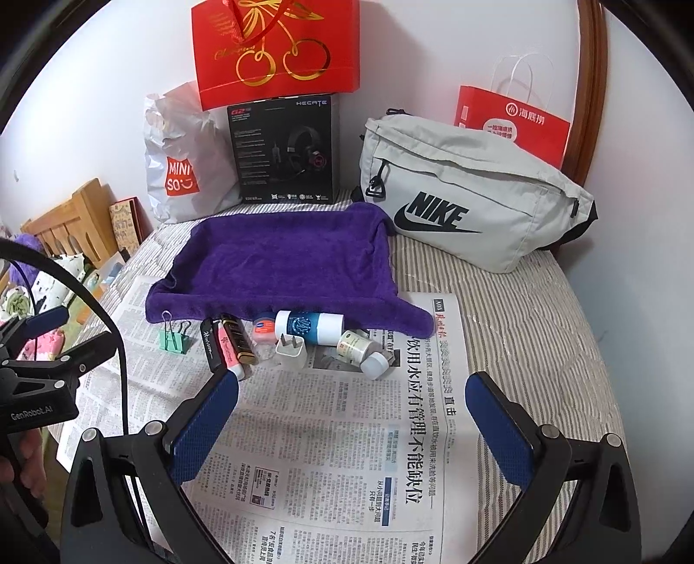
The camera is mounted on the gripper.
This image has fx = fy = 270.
Query: If I'm looking through this camera, how far away is the spot at pixel 567,272, in millimeters? Number only.
Result: 499
Query: Please report the distance between the lens and the spot at pixel 292,150. I need it in millimeters. Number only.
Result: 451
Query: what is distance of the spot at pixel 266,242 to the camera
I need it in millimeters. Number only.
Result: 436
Query: Check: the spot at pixel 459,120 nearer than 200 millimeters to camera? Return a boolean.
Result: false
Query: Estimate the real-world distance between the spot at pixel 346,120 and the spot at pixel 567,272. I need it in millimeters. Number only.
Result: 626
Query: Estimate depth: the spot at pixel 346,120. I need it in millimeters. Number only.
Result: 472
